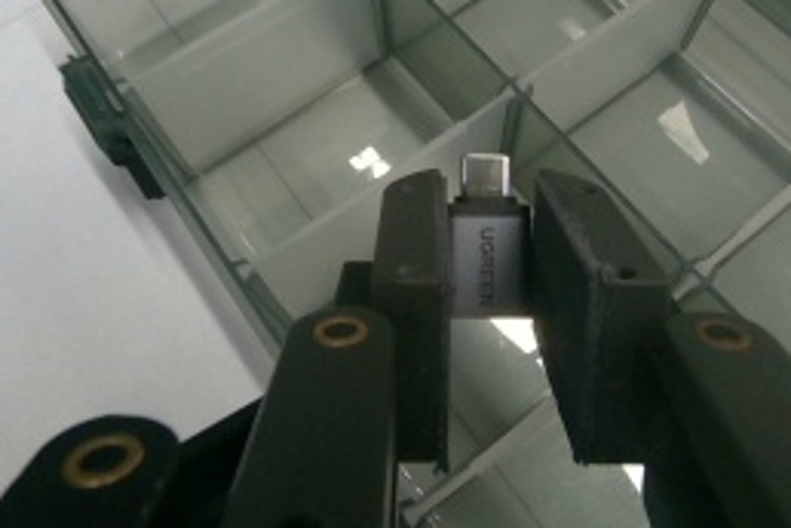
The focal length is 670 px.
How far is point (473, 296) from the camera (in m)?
0.096
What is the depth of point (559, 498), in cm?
13.8
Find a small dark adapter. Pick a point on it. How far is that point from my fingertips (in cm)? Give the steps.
Where the fingertips would meet: at (480, 234), depth: about 11.2 cm
Small dark adapter: at (489, 216), depth: about 9.5 cm
Forward = object depth - fingertip depth = 9.5 - 11.2 = -1.7 cm
Right of the fingertips: about 0.0 cm
Down from the fingertips: about -0.4 cm
Distance = sqrt(forward^2 + right^2 + down^2) = sqrt((-1.7)^2 + 0.0^2 + (-0.4)^2) = 1.7 cm
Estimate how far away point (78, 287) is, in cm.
16.1
